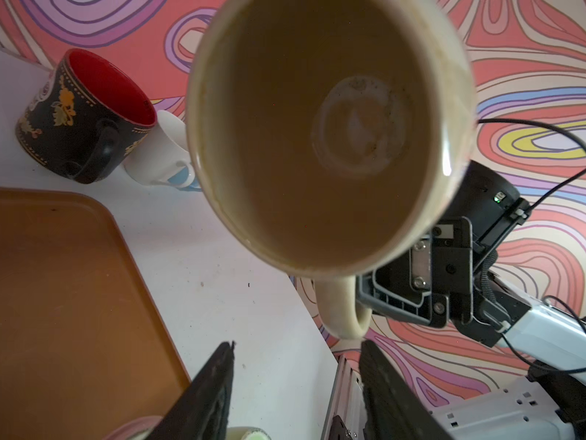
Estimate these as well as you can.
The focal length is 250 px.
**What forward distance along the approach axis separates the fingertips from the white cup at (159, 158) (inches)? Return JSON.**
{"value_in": 12.4}

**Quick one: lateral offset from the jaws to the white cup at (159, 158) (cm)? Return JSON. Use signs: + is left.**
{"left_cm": 20.6}

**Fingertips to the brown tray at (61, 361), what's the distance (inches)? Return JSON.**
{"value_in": 9.5}

